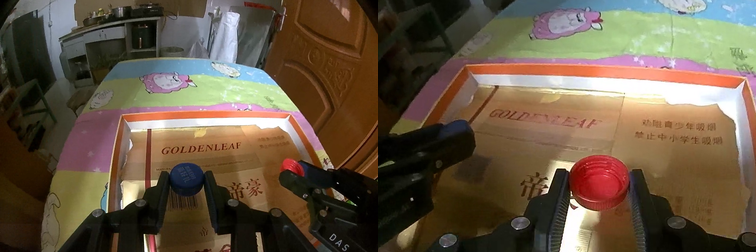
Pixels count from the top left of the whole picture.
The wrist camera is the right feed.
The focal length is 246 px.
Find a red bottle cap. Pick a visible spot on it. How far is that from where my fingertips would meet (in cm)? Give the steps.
Where the fingertips would meet: at (602, 180), depth ≈ 12.9 cm
Red bottle cap: at (600, 187), depth ≈ 11.8 cm
Ahead = object depth - fingertip depth = 11.8 - 12.9 = -1.1 cm
Right of the fingertips ≈ -0.1 cm
Down from the fingertips ≈ 0.1 cm
Straight-line distance = sqrt(ahead^2 + right^2 + down^2) = sqrt((-1.1)^2 + (-0.1)^2 + 0.1^2) = 1.1 cm
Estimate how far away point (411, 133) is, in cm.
14.0
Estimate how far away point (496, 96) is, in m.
0.258
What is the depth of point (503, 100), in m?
0.251
